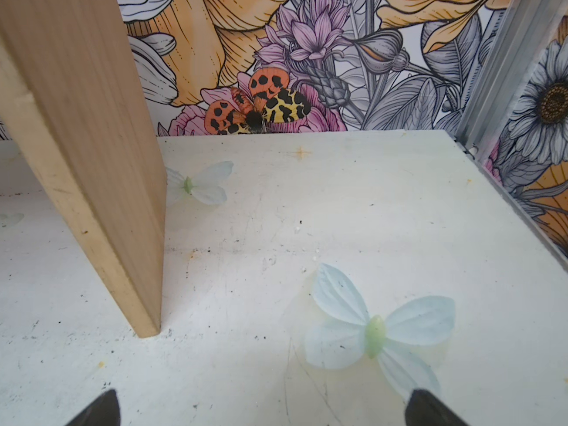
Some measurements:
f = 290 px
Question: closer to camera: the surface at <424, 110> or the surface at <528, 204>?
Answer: surface at <528, 204>

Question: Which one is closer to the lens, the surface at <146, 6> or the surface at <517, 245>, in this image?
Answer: surface at <517, 245>

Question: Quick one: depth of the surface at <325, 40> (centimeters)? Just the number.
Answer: 38.5

